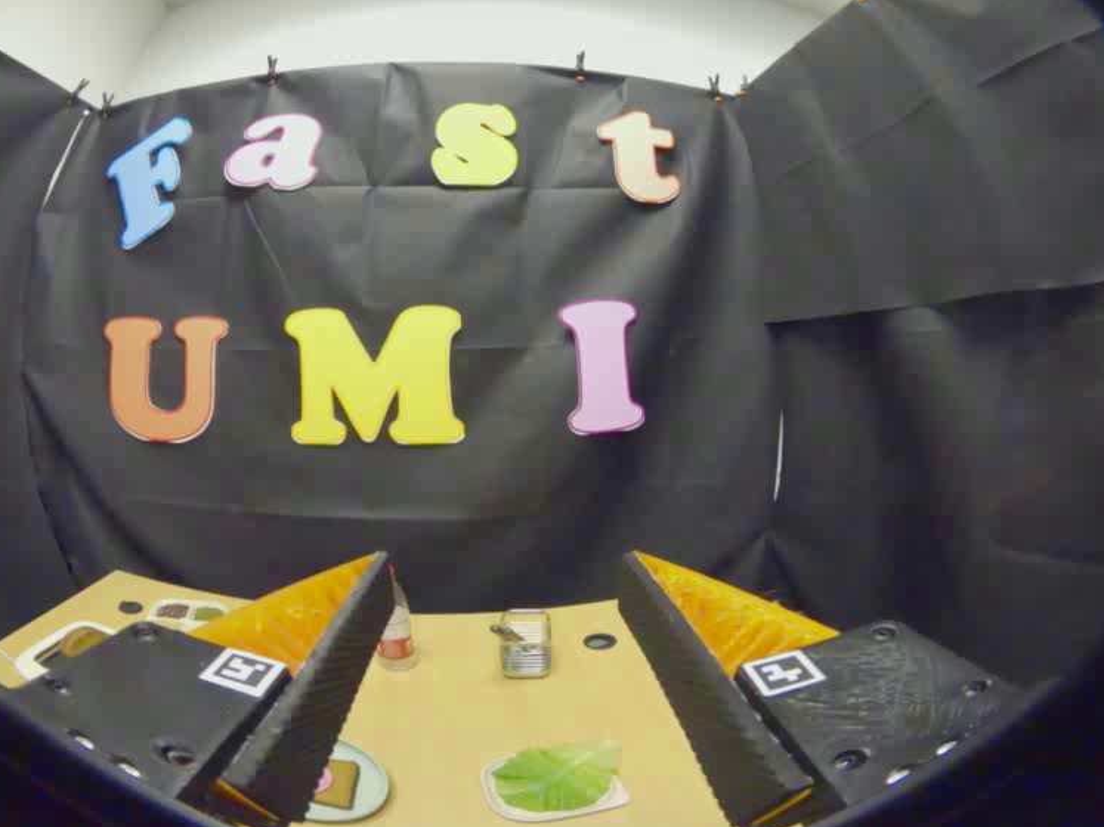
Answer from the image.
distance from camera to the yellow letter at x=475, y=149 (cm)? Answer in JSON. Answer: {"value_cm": 96.6}
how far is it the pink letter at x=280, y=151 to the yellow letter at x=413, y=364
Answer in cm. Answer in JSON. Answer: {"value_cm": 64.1}
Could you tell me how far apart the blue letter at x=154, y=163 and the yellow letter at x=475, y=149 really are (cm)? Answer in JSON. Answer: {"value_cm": 81.5}
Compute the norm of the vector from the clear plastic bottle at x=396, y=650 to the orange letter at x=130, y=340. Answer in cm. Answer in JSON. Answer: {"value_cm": 89.6}
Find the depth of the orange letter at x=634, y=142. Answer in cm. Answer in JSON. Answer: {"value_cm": 101.2}
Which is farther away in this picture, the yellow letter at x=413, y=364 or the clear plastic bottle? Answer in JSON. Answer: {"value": "yellow letter"}
